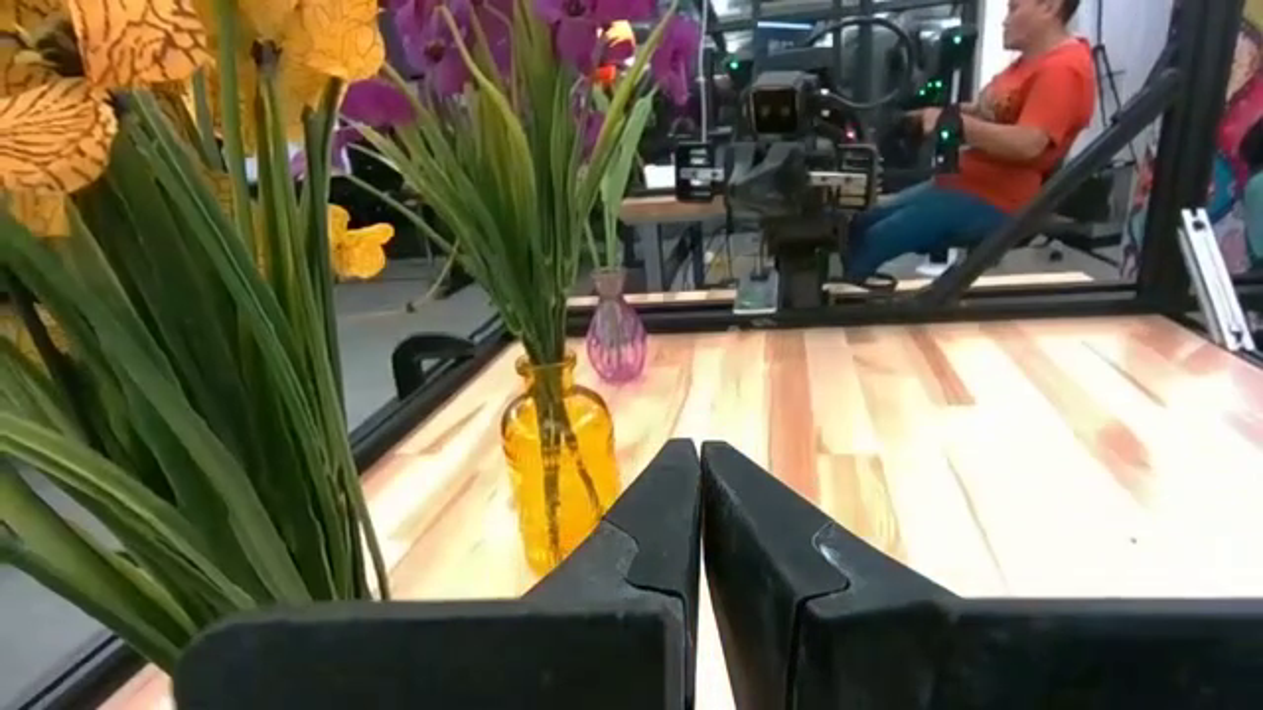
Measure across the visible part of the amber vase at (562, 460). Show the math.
Physical span ≈ 5.9 cm
Endpoints: (512, 470), (614, 450)
Span in pixels = sqrt((614 - 512)^2 + (470 - 450)^2) = 104 px
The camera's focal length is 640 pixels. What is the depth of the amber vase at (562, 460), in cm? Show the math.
Distance from the camera = focal length * physical span / span in pixels = 640 * 5.9 / 104 = 36.3 cm
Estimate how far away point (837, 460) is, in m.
0.47
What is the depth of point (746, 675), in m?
0.08
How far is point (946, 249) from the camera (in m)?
2.45
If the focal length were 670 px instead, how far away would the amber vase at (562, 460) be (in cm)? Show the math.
Distance from the camera = focal length * physical span / span in pixels = 670 * 5.9 / 104 = 38.0 cm
